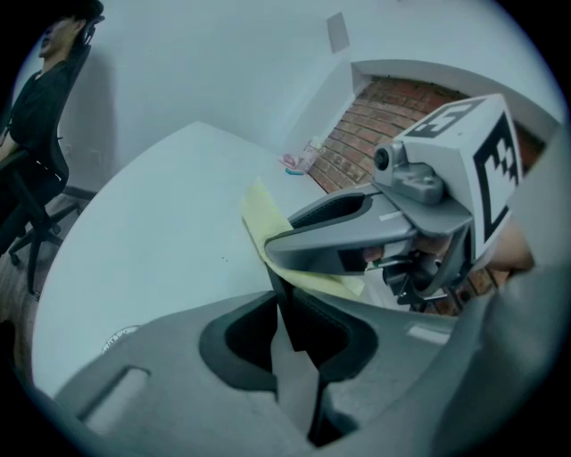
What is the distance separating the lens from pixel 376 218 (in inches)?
2.80

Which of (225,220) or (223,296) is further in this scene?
(225,220)

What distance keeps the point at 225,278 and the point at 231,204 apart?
104mm

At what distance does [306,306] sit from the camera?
77mm

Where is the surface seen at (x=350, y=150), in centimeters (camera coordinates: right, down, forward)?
(29.5, -35.0, 53.3)

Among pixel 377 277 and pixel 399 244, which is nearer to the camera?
pixel 399 244

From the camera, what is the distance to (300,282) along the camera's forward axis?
11.2cm

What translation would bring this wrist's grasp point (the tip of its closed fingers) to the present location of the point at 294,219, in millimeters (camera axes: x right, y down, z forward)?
(0, -60, 8)

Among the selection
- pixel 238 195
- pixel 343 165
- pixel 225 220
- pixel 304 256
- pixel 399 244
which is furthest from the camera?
pixel 343 165

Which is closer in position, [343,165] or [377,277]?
[377,277]

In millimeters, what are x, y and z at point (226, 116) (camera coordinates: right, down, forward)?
(-280, -523, 501)

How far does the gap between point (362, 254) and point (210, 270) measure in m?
0.11

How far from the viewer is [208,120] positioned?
1.614ft

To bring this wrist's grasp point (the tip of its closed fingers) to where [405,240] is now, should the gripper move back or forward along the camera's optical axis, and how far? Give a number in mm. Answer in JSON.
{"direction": "back", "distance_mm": 52}

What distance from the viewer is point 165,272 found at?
0.08 meters

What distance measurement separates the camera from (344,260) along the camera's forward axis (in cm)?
7.7

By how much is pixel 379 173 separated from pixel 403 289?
0.10 m

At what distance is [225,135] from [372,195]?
1.841ft

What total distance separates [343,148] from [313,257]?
2.212 ft

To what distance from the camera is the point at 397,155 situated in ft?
0.24

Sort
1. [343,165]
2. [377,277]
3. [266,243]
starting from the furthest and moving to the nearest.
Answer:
[343,165] → [377,277] → [266,243]

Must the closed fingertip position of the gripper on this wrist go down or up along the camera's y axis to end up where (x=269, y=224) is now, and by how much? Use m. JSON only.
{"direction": "up", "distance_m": 0.055}

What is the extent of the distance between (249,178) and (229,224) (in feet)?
0.50

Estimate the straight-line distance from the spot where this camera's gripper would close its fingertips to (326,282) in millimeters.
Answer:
29

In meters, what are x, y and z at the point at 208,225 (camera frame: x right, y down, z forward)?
(-0.080, -0.002, 0.128)

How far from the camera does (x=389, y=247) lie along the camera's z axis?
0.221ft

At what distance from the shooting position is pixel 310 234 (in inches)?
3.52
